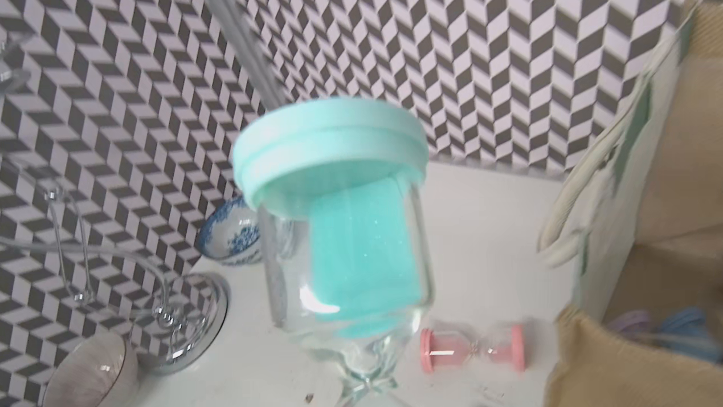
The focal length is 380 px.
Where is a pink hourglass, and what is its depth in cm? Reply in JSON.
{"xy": [448, 347], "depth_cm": 38.9}
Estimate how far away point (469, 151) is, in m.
0.528
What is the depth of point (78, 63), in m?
0.476
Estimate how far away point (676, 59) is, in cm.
24.5
